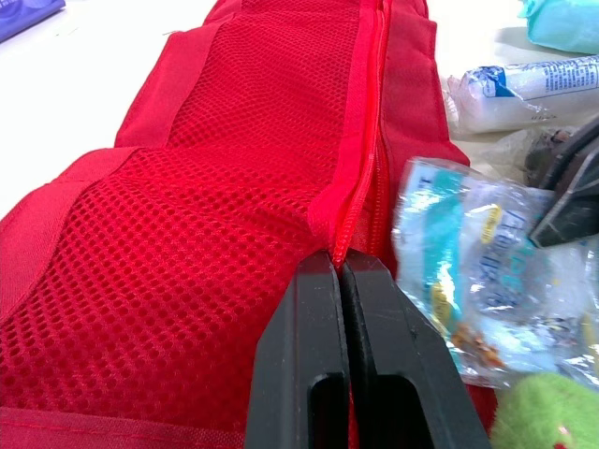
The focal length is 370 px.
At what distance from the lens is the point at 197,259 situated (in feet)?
0.386

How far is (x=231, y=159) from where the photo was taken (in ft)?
0.515

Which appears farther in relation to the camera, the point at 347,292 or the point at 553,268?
the point at 553,268

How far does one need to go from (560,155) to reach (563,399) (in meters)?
0.081

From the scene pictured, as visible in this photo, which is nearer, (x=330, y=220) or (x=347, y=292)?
(x=347, y=292)

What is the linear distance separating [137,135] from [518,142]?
18.7 centimetres

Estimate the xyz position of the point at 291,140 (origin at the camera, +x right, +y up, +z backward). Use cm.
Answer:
(-0.4, 3.9, -16.4)

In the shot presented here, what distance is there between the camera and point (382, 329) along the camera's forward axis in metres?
0.062

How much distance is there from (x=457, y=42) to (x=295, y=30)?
0.108 meters

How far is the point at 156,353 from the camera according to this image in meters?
0.101

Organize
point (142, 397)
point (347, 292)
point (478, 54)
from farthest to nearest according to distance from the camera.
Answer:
point (478, 54), point (142, 397), point (347, 292)

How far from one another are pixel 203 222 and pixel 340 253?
0.057 m

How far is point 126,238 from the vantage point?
128 mm

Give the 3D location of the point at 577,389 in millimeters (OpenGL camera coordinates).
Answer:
(73, -43, -96)

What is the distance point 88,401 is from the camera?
0.096m

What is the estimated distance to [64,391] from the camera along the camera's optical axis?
9.8 centimetres

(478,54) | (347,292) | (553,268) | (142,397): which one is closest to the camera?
(347,292)

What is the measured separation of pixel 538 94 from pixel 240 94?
0.151 meters

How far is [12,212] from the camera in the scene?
5.83 inches

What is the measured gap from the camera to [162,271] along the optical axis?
4.67 inches

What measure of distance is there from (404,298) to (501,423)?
57 millimetres

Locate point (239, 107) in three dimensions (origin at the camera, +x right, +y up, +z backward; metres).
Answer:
(-0.032, 0.061, -0.185)
